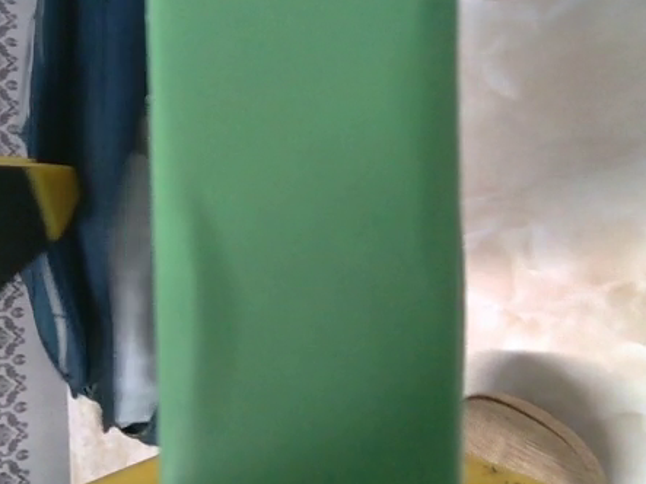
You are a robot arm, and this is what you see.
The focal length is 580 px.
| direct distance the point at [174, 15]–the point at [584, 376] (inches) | 7 |
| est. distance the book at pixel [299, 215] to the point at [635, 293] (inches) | 6 |
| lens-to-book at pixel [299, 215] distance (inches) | 2 |
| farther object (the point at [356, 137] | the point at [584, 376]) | point at [584, 376] |
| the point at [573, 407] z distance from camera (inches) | 8 |
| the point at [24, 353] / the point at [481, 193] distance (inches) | 27 |
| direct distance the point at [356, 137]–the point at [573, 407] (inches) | 7 |
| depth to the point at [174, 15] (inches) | 2 |
